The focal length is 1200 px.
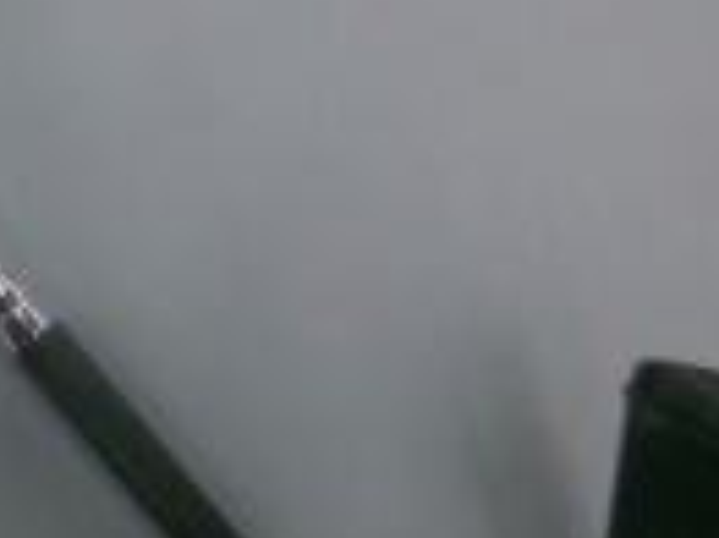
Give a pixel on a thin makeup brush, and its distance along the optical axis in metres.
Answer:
(107,414), 0.118 metres

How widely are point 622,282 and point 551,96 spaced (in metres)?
0.020

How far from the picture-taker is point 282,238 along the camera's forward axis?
12.3 cm

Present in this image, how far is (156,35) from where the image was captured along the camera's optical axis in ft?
0.395

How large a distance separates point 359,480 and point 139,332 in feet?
0.089

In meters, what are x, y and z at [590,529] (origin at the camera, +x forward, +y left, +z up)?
(0.130, -0.023, -0.027)

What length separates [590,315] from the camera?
12.9 centimetres

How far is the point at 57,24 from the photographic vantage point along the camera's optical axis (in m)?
0.118

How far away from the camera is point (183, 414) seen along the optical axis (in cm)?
12.1

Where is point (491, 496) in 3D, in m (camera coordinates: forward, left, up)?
(0.127, -0.013, -0.023)

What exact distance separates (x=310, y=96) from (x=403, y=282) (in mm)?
21

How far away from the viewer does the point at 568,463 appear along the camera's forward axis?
0.423 ft

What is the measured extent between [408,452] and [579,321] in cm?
2.1

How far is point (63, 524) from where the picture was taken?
0.390 feet

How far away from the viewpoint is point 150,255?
120mm
